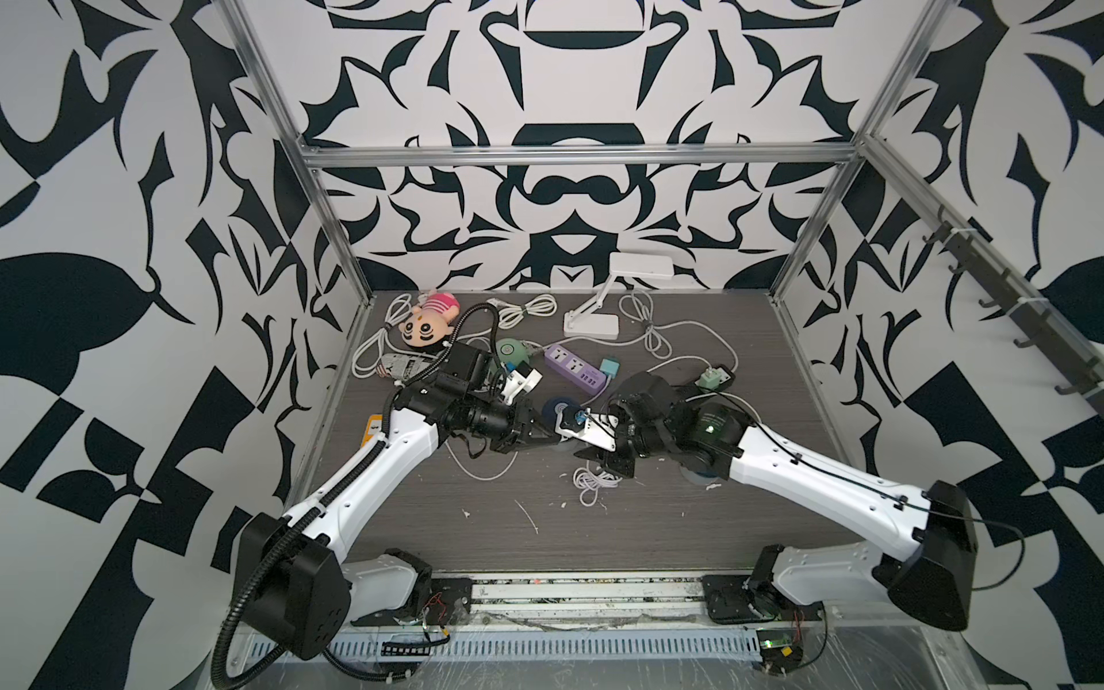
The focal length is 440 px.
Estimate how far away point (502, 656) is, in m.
0.71
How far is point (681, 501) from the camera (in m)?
0.86
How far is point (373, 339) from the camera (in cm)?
109.8
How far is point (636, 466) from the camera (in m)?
0.91
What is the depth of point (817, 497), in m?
0.46
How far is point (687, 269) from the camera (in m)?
1.22
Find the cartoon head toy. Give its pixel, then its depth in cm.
(433, 314), 106.8 cm
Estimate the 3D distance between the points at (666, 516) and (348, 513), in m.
0.61
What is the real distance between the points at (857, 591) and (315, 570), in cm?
60.0
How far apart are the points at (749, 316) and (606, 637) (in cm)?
85.7
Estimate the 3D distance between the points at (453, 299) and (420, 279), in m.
0.17
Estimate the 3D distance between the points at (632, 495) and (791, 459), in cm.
44.8
